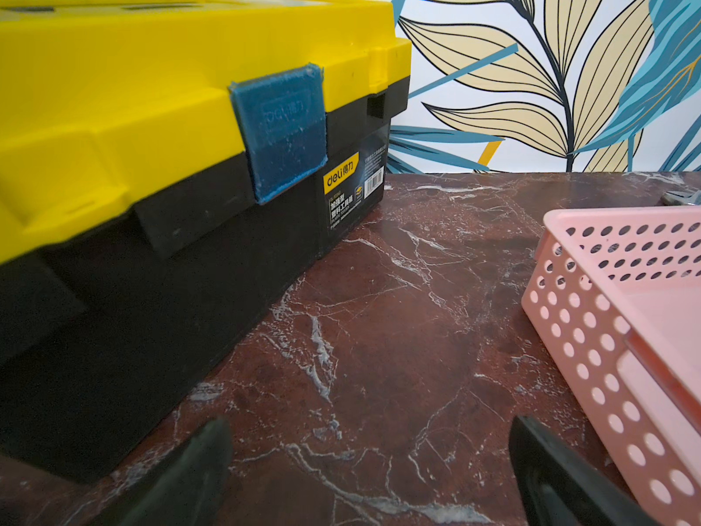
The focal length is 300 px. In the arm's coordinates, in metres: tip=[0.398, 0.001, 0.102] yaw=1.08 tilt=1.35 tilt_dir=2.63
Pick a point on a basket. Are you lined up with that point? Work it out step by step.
Basket: pixel (657, 298)
Spot straight below the gripper: (360, 510)
Error right in the image ≈ 0.262 m
Error up in the image ≈ 0.139 m
Image right, in the arm's axes = (cos(yaw), sin(yaw)) = (cos(1.08), sin(1.08)) = (0.471, 0.882)
Image up, in the arm's axes = (-sin(yaw), cos(yaw)) = (-0.882, 0.471)
Move = error right × image right + error up × image up = 0.262 × (0.471, 0.882) + 0.139 × (-0.882, 0.471) = (0.001, 0.297) m
Target = tip + move = (0.398, 0.001) + (0.001, 0.297) = (0.399, 0.298) m
Length of the move = √(0.001² + 0.297²) = 0.297 m
Lined up (within 0.02 m)? 0.297 ≥ 0.02, so no
